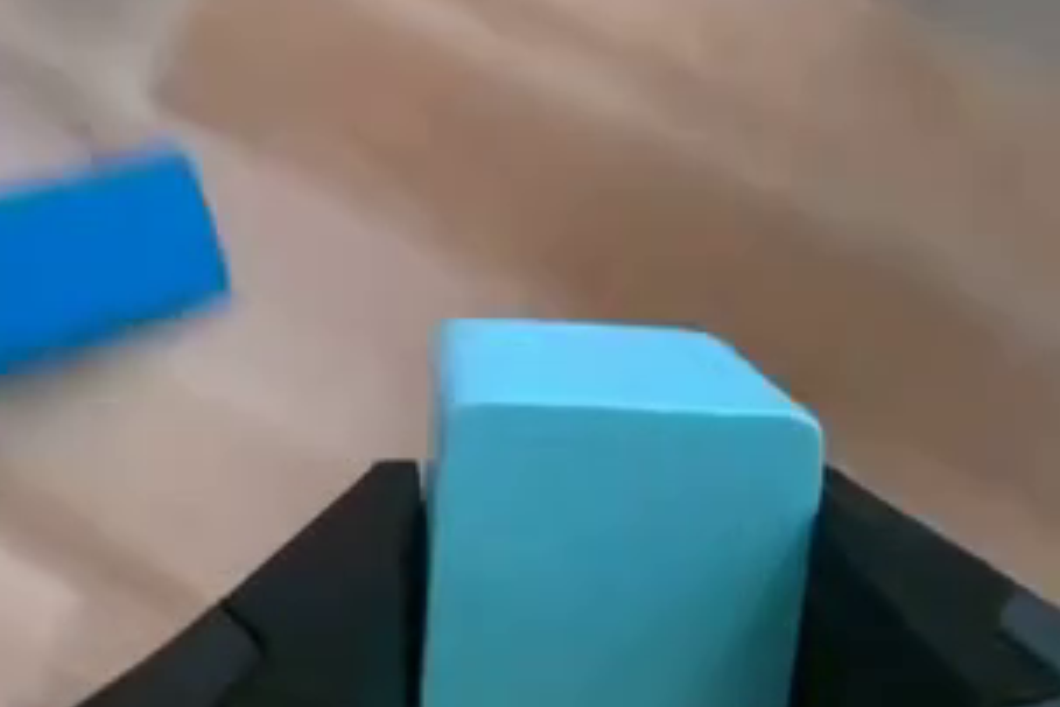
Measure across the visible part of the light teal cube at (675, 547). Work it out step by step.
Real size: about 2.9 cm
Opposite edges: (433, 534), (807, 555)
Size in pixels = sqrt((807 - 433)^2 + (555 - 534)^2) = 375 px
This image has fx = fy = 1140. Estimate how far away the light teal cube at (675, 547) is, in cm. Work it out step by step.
Depth = focal length * real size / size in pixels = 1140 * 2.9 / 375 = 8.8 cm
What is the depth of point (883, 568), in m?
0.079
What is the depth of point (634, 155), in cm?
21.6
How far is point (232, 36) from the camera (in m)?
0.222
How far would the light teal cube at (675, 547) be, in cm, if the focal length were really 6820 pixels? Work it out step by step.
Depth = focal length * real size / size in pixels = 6820 * 2.9 / 375 = 52.7 cm
